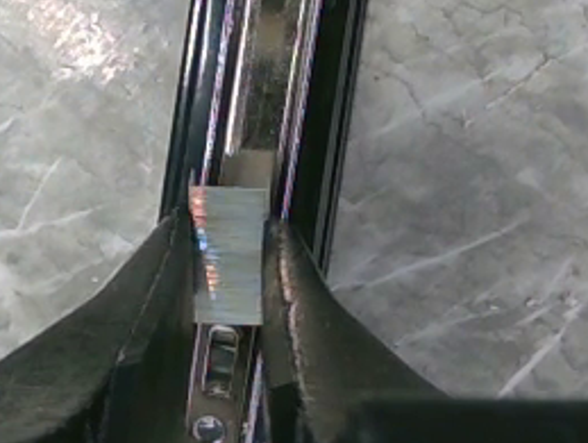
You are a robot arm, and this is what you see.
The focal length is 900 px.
I need the actual distance from the point at column 110, row 130 to the point at column 552, row 301, not the on-screen one. Report lengths in metres. Reply in plain English. Straight-line distance, the point at column 110, row 130 to the point at column 552, row 301: 0.098 m.
Compare the point at column 123, row 96 with the point at column 303, row 294: which one is closer to the camera? Use a full sentence. Measured from the camera, the closer of the point at column 123, row 96 and the point at column 303, row 294 is the point at column 303, row 294.
How far is the point at column 552, row 301 from where the picture was taken? Report lengths in metres. Use a full sentence. The point at column 552, row 301 lies at roughly 0.190 m from the camera.
Could you tell me how far apart the point at column 132, row 203 and the point at column 350, row 339 really are? Report lengths in metres. Use a full sentence. The estimated distance from the point at column 350, row 339 to the point at column 132, row 203 is 0.100 m.
Give me the direct distance from the point at column 203, row 28 to the point at column 123, row 96. Report lengths in metres. Use a full sentence. The vector from the point at column 203, row 28 to the point at column 123, row 96 has a length of 0.024 m.
How far is the point at column 203, row 28 from me, looking through this camera? Report lengths in metres. Use a full sentence. The depth of the point at column 203, row 28 is 0.167 m.
